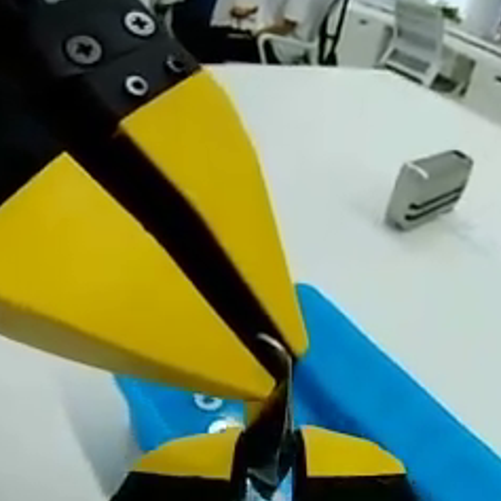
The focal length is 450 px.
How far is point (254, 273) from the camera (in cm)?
6.5
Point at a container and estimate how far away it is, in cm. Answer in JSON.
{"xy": [419, 417], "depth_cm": 19.4}
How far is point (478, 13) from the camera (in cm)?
512.5
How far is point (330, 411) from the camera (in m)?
0.232
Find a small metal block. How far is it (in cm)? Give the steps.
Pixel: (432, 187)
Edges: (417, 225), (441, 152)
Apparent span = √((441 − 417)² + (225 − 152)²) = 77 px
True span ≈ 7.8 cm
Depth = focal length × true span ÷ apparent span = 450 × 7.8 ÷ 77 = 45.6 cm
